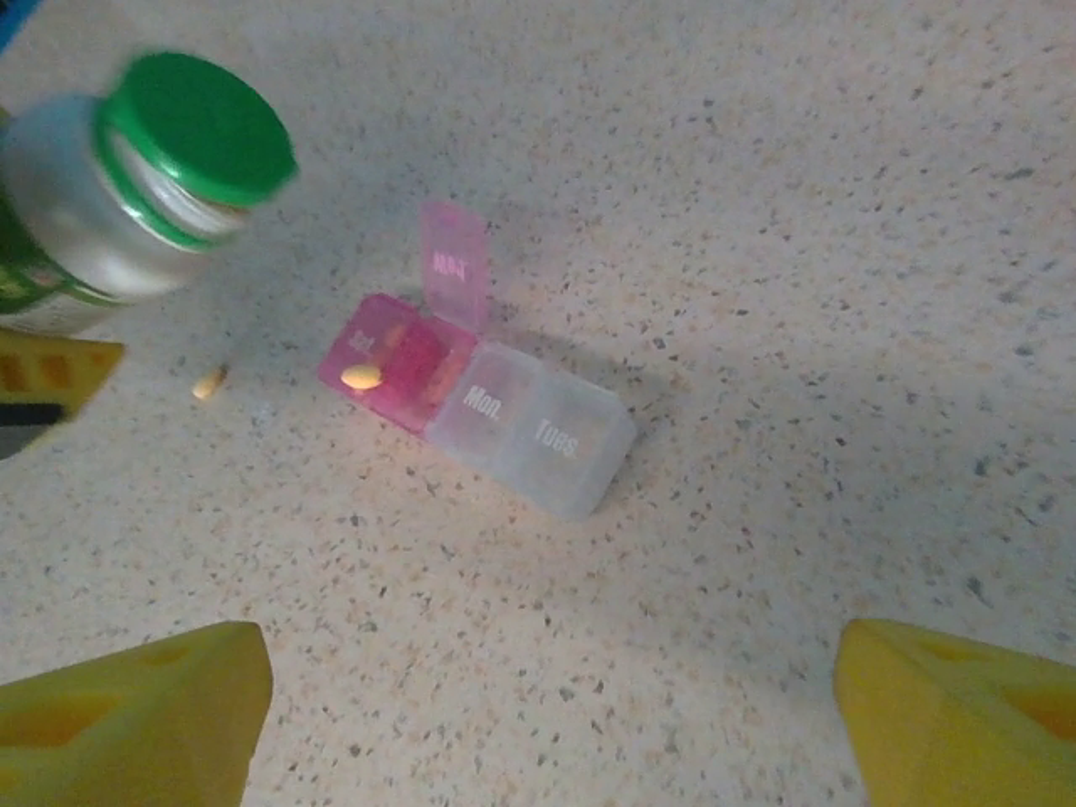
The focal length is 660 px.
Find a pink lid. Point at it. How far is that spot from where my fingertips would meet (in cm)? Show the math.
Where the fingertips would meet: pixel (550, 654), depth ≈ 9.3 cm
Pink lid: pixel (454, 234), depth ≈ 21.3 cm
Forward = object depth - fingertip depth = 21.3 - 9.3 = 12.0 cm
Right of the fingertips ≈ -2.9 cm
Down from the fingertips ≈ -9.1 cm
Total distance = √(forward² + right² + down²) = √(12.0² + (-2.9)² + (-9.1)²) = 15.3 cm
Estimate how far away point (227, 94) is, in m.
0.161
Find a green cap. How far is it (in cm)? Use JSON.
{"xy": [195, 121], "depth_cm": 15.1}
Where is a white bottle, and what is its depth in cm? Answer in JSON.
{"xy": [125, 185], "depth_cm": 14.8}
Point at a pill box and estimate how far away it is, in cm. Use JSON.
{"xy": [516, 419], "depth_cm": 20.2}
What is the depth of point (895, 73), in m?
0.230
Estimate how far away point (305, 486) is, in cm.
25.0
